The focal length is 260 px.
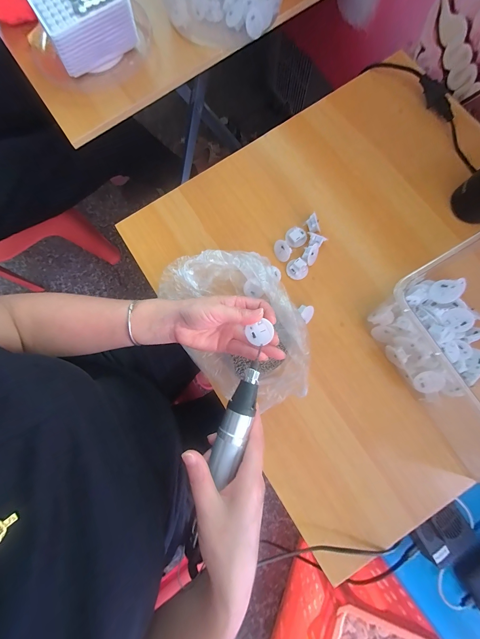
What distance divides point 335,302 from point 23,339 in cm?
40.8

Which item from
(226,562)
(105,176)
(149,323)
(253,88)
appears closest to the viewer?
(226,562)

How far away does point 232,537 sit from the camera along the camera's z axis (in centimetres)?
21.5

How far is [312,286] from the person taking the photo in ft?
1.30

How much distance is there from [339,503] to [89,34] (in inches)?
30.92

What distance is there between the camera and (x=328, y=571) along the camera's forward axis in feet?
1.14

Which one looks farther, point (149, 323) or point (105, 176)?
point (105, 176)

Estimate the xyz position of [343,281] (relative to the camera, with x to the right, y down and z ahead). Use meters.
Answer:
(0.161, -0.060, 0.401)

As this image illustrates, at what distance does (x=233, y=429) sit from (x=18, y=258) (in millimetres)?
1229

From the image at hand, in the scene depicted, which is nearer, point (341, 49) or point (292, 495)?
point (292, 495)

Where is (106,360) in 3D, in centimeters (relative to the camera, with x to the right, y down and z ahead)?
(-21.4, 6.5, 40.8)

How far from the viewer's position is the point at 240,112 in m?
1.11

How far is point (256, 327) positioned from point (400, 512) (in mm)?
306

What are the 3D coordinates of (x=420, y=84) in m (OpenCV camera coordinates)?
(0.322, -0.422, 0.457)

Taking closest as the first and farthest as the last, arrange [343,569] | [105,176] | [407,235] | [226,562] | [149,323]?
[226,562] < [149,323] < [343,569] < [407,235] < [105,176]

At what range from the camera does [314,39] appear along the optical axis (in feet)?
2.89

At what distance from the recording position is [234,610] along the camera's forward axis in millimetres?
212

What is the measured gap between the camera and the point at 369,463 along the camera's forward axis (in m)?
0.35

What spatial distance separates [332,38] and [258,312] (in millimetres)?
1175

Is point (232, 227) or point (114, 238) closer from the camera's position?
point (232, 227)

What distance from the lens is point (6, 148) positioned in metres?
0.57

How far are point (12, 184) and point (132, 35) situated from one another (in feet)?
1.26

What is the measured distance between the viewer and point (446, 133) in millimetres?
451
